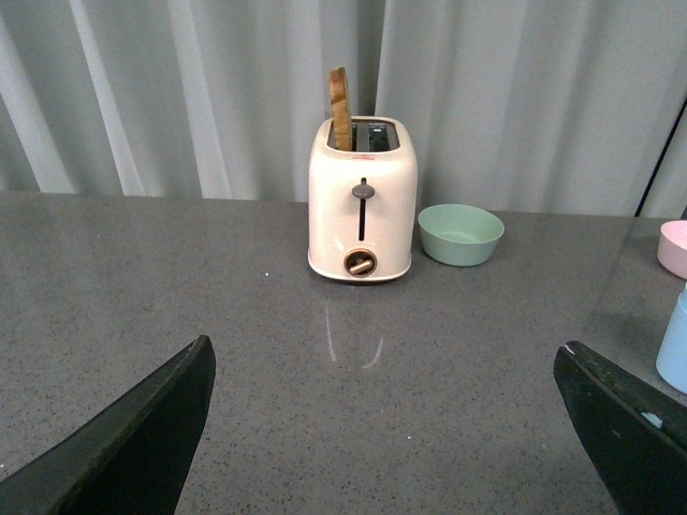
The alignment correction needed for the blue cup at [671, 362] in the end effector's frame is 31 centimetres right and 22 centimetres down.
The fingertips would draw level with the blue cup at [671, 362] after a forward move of 23 centimetres.
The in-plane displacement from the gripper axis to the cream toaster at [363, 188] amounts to 1 centimetre right and 9 centimetres down.
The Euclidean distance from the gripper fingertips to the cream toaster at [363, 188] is 37 centimetres.
